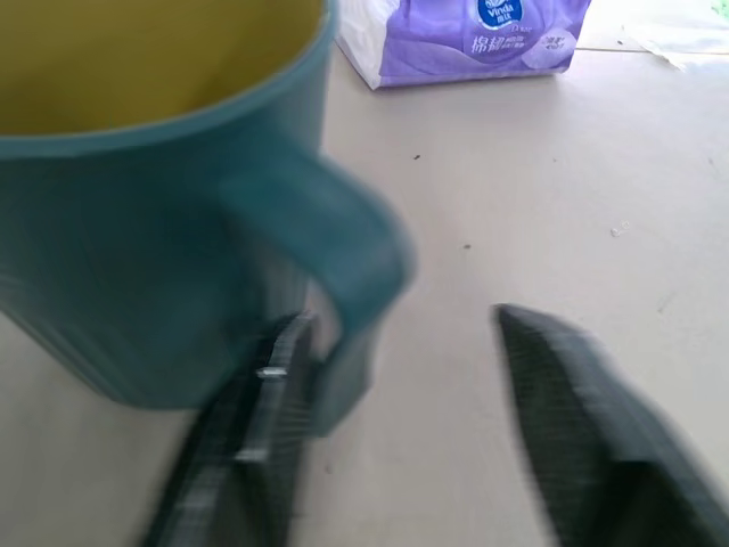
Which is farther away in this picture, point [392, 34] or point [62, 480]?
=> The farther one is point [392, 34].
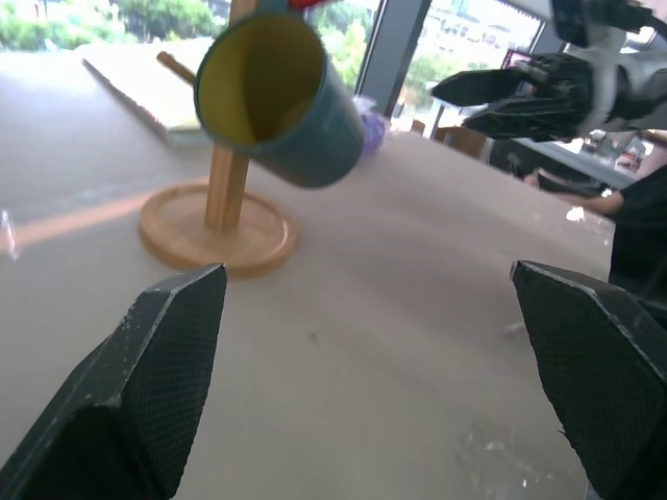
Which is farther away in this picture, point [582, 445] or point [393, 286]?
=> The farther one is point [393, 286].
